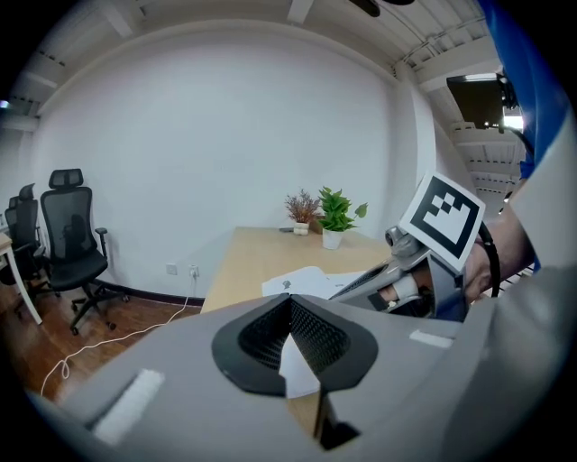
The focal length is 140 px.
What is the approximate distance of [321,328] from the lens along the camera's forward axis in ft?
0.211

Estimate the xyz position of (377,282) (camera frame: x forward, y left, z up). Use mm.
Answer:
(113, -88, -52)

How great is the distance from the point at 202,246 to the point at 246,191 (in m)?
0.527

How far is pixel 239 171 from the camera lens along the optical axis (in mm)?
861

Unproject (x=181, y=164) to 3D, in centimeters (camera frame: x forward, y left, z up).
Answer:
(74.6, 72.9, 44.6)

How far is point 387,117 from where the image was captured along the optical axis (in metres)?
1.025

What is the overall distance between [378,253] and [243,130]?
45.28 inches

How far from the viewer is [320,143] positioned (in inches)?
37.11

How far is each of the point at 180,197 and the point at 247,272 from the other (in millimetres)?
830

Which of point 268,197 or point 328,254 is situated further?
point 268,197

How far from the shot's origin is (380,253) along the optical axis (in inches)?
25.97

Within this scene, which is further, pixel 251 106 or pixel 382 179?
pixel 382 179

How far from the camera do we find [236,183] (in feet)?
2.873

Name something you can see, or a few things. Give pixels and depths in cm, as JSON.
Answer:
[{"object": "book", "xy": [302, 281], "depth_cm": 32.0}]

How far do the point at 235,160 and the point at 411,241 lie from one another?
998mm

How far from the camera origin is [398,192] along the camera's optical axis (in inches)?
47.07

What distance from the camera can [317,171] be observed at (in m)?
0.995

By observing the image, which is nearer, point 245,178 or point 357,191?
point 245,178
